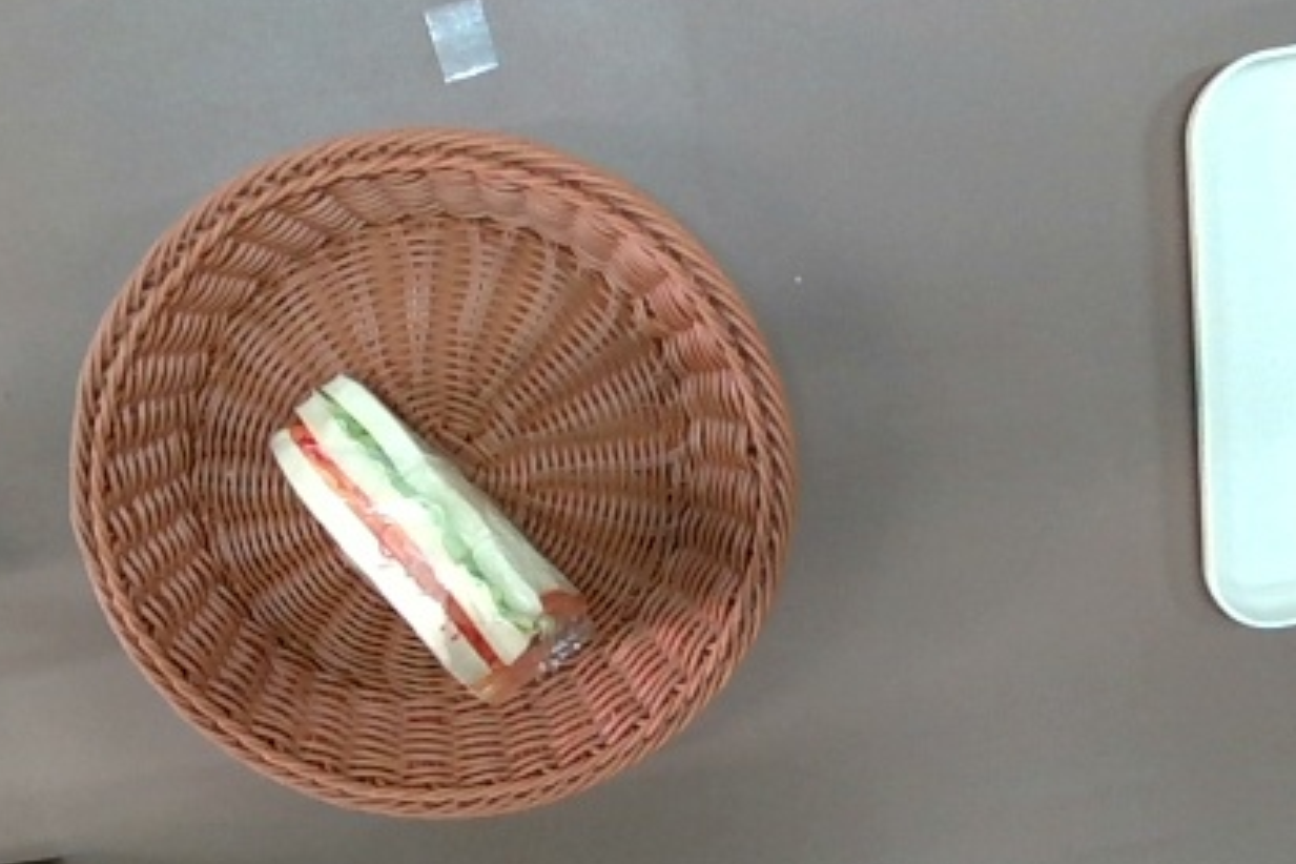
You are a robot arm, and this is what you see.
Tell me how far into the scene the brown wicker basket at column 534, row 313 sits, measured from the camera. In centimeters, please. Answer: 52.8 centimetres
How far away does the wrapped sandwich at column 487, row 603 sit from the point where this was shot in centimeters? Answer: 45.1 centimetres
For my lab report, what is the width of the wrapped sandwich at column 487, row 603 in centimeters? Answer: 5.5 centimetres
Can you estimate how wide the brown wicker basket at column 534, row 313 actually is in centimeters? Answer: 29.4 centimetres
